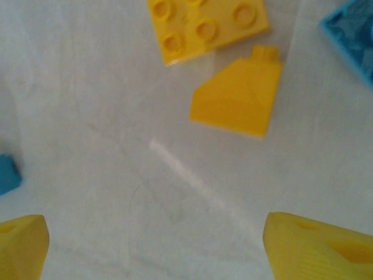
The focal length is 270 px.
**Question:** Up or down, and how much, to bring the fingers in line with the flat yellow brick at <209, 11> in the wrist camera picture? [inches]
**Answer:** 2.6 up

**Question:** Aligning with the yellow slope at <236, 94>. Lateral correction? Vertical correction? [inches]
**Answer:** 1.3 to the right, 1.5 up

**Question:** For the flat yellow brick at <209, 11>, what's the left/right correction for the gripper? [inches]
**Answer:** 0.9 to the right

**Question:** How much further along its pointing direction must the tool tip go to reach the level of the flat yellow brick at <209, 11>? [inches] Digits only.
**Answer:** 2.2

